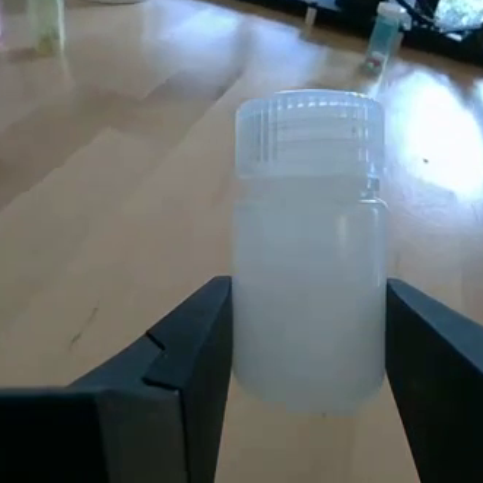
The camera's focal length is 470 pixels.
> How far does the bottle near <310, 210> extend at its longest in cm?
Best guess, 6.0 centimeters.
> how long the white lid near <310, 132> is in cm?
About 2.9 centimeters, I think.
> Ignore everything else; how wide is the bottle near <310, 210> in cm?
Maybe 3.0 centimeters.
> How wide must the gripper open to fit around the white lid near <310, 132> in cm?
1.6 centimeters or so.
